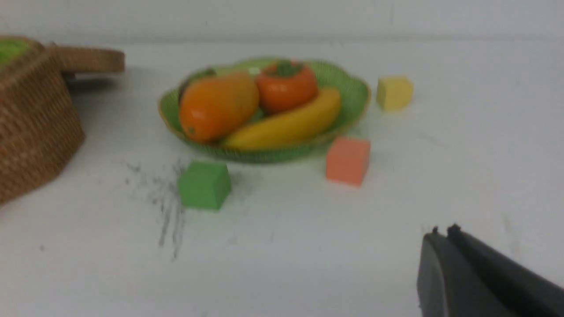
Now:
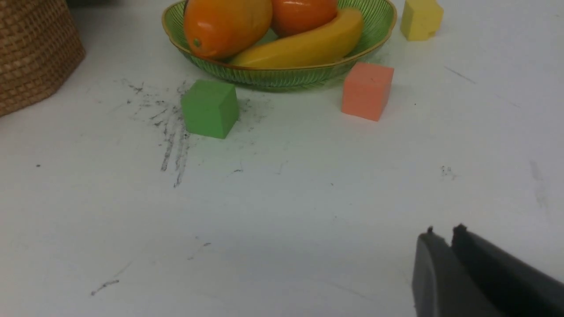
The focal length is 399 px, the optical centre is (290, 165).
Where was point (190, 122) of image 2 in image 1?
[185, 198]
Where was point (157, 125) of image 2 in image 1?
[154, 202]
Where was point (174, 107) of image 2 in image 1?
[170, 183]
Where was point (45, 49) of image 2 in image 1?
[49, 138]
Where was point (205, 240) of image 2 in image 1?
[203, 313]
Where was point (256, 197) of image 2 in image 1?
[250, 268]
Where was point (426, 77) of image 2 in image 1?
[402, 144]
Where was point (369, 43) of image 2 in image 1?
[349, 116]
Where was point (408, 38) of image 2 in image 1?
[383, 110]
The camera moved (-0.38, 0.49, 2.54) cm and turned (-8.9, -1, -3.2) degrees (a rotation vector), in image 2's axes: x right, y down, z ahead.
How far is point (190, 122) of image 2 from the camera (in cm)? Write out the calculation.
Same point in image 1: (185, 198)
Lens distortion: small
Corrected for the turn = (185, 198) rotated by (8.9, 1, 3.2) degrees = (192, 130)
Parallax in y = 130 − 122 = 8 px, too small to triangulate
Estimated depth ≈ 34.6 cm
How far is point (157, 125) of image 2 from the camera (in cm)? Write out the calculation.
Same point in image 1: (154, 202)
Lens distortion: small
Corrected for the turn = (154, 202) rotated by (8.9, 1, 3.2) degrees = (162, 132)
Parallax in y = 132 − 125 = 7 px, too small to triangulate
Estimated depth ≈ 36.4 cm
